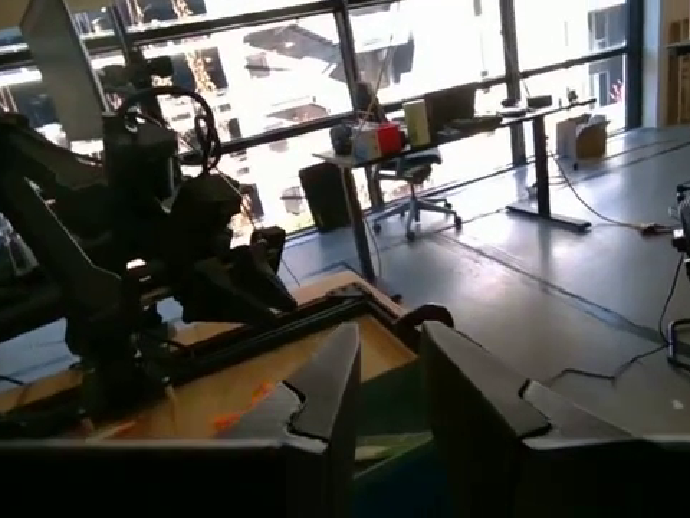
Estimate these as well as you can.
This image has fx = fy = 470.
Which is at a greater distance from the camera, pixel (542, 143) or pixel (411, 118)?
Pixel (542, 143).

Pixel (374, 26) is how far from pixel (131, 222), in feet? Round it.
12 ft.

In this picture, how far from the camera is pixel (374, 26), in feet? Round it.
12 ft.

Is it the case that pixel (398, 174) is closer to the camera than pixel (131, 222)?
No.

Is pixel (686, 203) farther from the camera than pixel (528, 256)?
No.

Distance from pixel (686, 203) to pixel (398, 174), in feet? Round it.
6 ft.

